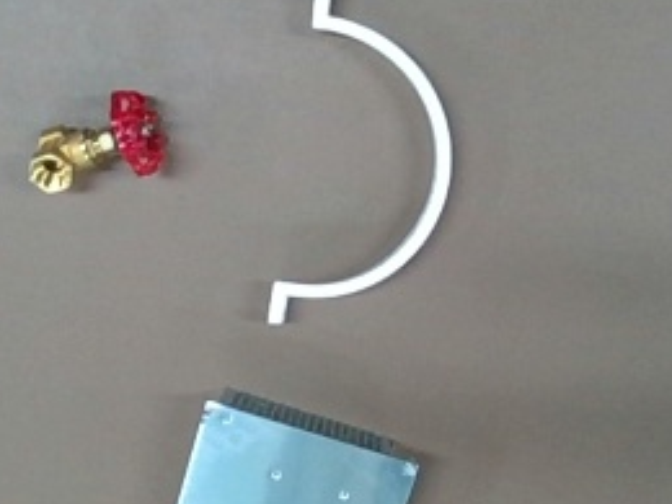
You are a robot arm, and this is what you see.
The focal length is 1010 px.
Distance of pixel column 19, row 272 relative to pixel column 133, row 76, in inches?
5.5 inches
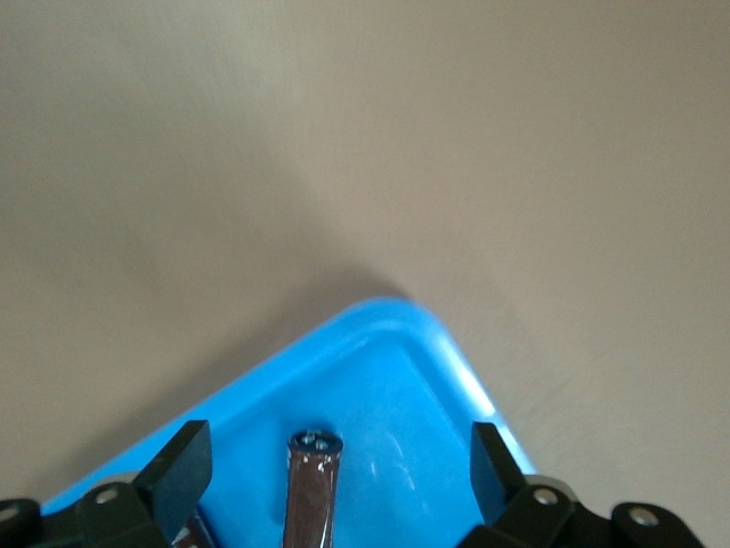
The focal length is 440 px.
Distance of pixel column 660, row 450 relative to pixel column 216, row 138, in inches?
11.9 inches
